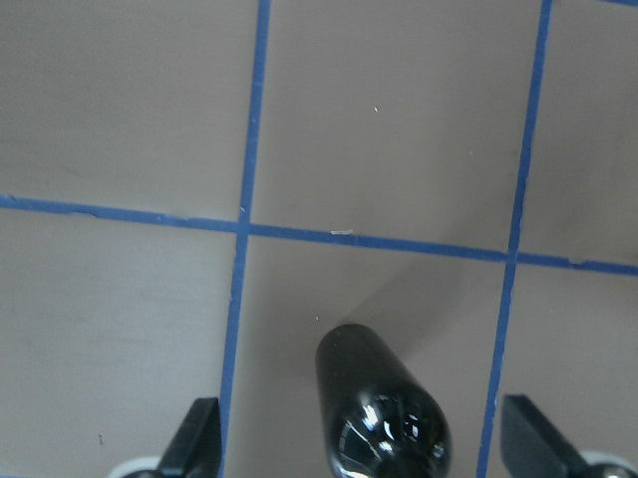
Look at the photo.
- the spot at x=351, y=108 camera depth: 15.6 inches
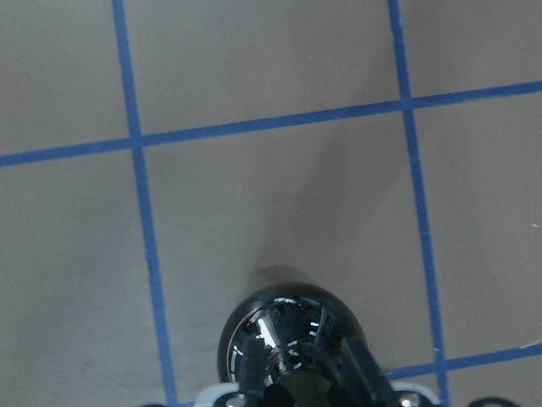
- the spot at x=391, y=322 camera depth: 15.1 inches
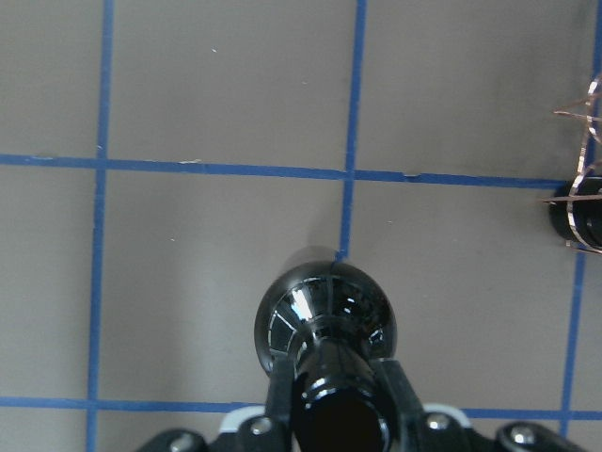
- the spot at x=515, y=411 camera depth: 17.7 inches
